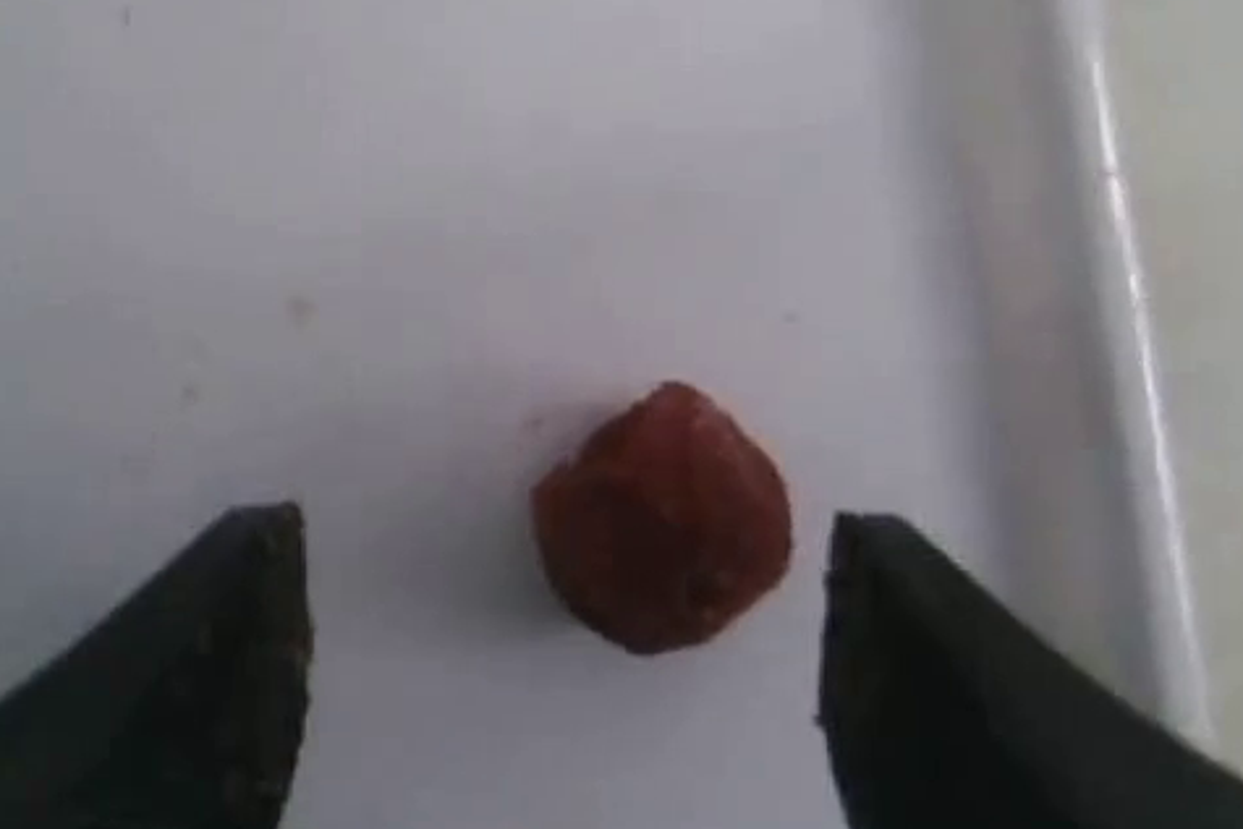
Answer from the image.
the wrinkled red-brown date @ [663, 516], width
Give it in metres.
0.029m.
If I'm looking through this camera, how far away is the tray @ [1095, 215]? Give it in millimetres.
165mm.
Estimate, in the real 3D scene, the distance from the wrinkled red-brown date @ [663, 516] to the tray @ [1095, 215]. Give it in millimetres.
72mm.
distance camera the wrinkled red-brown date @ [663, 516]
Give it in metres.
0.137m.
